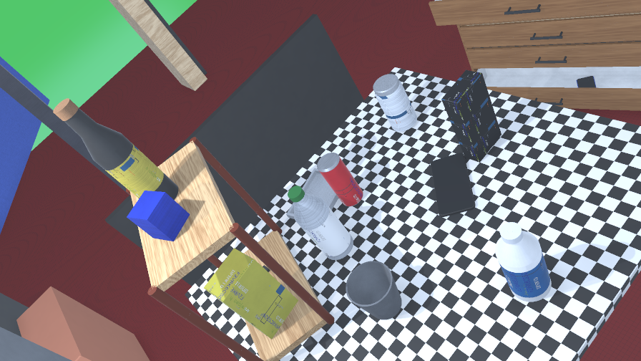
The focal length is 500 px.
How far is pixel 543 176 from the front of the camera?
942 mm

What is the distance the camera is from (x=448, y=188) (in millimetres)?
1017

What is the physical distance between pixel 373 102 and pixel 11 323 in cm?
182.3

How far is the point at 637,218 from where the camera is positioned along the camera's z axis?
813mm

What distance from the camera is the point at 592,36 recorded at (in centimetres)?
195.3

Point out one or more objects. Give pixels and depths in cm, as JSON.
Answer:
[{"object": "block", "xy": [159, 215], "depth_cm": 76.7}, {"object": "phone", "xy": [452, 185], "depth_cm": 101.8}, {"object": "bottle", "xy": [116, 153], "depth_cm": 77.2}]

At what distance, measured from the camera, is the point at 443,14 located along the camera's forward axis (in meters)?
2.01

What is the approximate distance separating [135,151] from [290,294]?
0.41m

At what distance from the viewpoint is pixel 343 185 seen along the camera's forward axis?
1.07 metres

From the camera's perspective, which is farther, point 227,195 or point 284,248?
point 227,195

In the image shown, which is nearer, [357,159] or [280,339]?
[280,339]

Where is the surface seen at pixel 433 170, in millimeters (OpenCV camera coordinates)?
(243, -22, 1066)

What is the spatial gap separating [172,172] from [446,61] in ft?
7.11

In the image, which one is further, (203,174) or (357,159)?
(357,159)

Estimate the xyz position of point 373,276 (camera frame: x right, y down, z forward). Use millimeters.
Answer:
(99, 177, 922)

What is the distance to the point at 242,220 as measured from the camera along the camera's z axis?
1566 mm

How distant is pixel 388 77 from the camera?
1128 millimetres

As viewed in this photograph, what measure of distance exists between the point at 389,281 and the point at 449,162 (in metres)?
0.30
